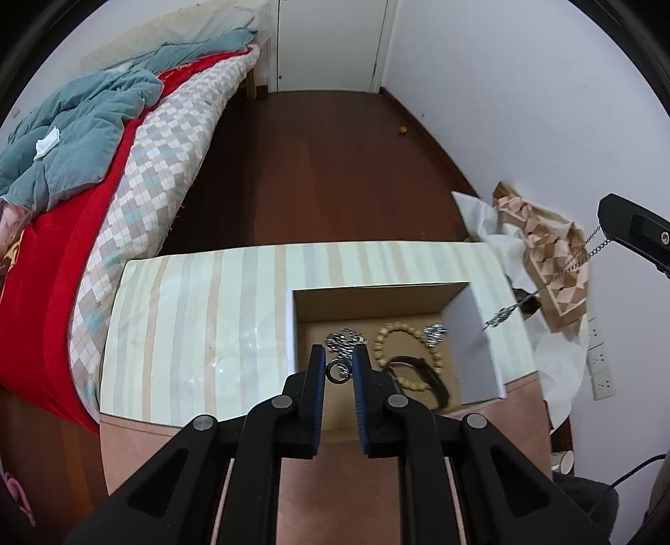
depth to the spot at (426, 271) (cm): 31.9
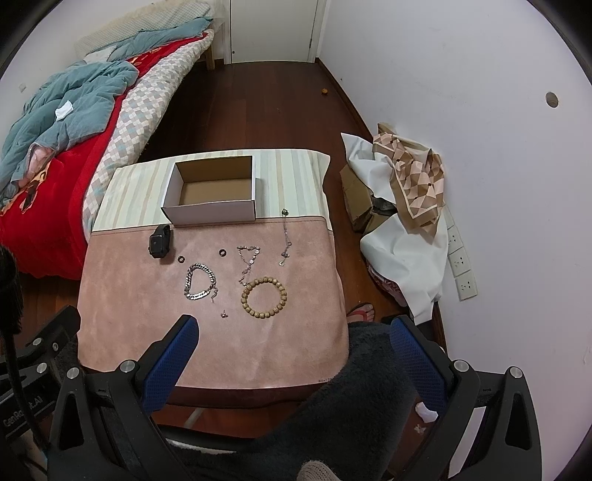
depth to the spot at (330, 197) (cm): 105.8
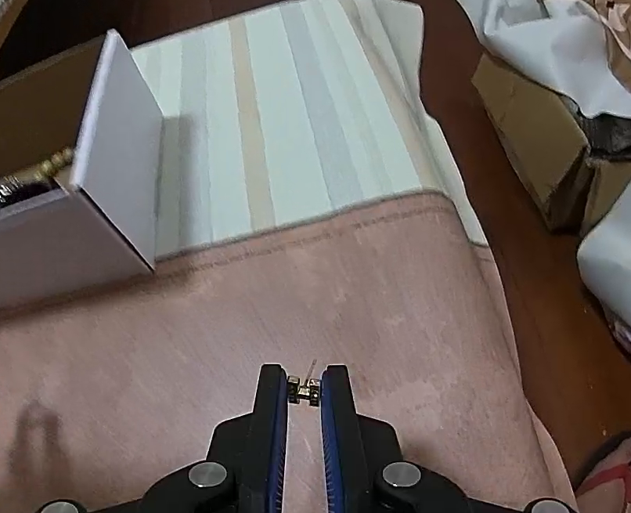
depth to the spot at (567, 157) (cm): 54.6
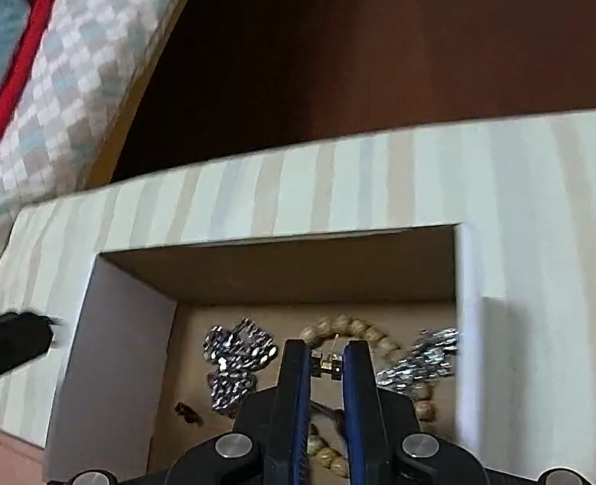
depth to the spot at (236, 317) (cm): 25.2
